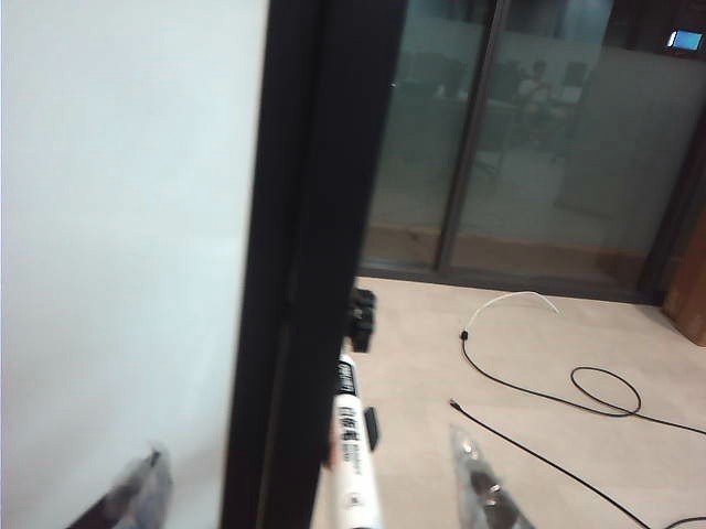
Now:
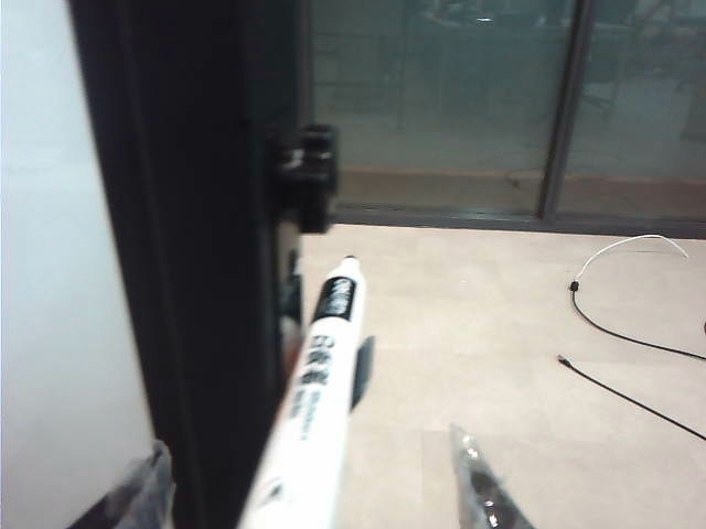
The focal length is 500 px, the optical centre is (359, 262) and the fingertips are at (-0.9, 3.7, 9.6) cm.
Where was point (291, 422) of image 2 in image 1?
[347, 463]
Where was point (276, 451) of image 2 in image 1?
[344, 479]
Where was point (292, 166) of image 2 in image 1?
[355, 315]
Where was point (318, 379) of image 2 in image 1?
[353, 437]
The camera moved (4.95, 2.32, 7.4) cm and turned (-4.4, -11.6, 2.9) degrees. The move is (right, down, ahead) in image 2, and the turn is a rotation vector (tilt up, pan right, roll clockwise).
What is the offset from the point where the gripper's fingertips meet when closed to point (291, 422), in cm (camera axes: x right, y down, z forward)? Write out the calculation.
Match in image 1: (347, 463)
Lens distortion: small
With the camera's turn undone = (347, 463) rotated by (4.4, 11.6, -2.9) degrees = (457, 420)
Shift in x = 457 - 291 = 166 px
Pixels from centre = 457 - 359 = 98 px
Depth = (focal length * move right - pixels from centre * move ahead) / shift = (500 * 4.95 - 98 * 7.4) / 166 = (2475 - 725.2) / 166 = 1749.8 / 166 = 10.5 cm
Right of the camera = (x - centre x) * depth / focal length = (291 - 359) * 10.5 / 500 = -1.4 cm
Down from the camera = (y - centre y) * depth / focal length = (422 - 262) * 10.5 / 500 = 3.4 cm
Offset = (right, down, depth) - fingertips = (-1.4, 3.4, 10.5) - (-0.9, 3.7, 9.6) = (-0.5, -0.3, 0.9) cm
Between the fingers? maybe
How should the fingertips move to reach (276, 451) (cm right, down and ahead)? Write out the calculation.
Match in image 1: (344, 479)
Lens distortion: small
With the camera's turn undone = (344, 479) rotated by (4.4, 11.6, -2.9) degrees = (455, 436)
Shift in x = 455 - 276 = 179 px
Pixels from centre = 455 - 359 = 96 px
Depth = (focal length * move right - pixels from centre * move ahead) / shift = (500 * 4.95 - 96 * 7.4) / 179 = (2475 - 710.4) / 179 = 1764.6 / 179 = 9.9 cm
Right of the camera = (x - centre x) * depth / focal length = (276 - 359) * 9.9 / 500 = -1.6 cm
Down from the camera = (y - centre y) * depth / focal length = (451 - 262) * 9.9 / 500 = 3.7 cm
Offset = (right, down, depth) - fingertips = (-1.6, 3.7, 9.9) - (-0.9, 3.7, 9.6) = (-0.7, 0.0, 0.3) cm
Between the fingers? yes
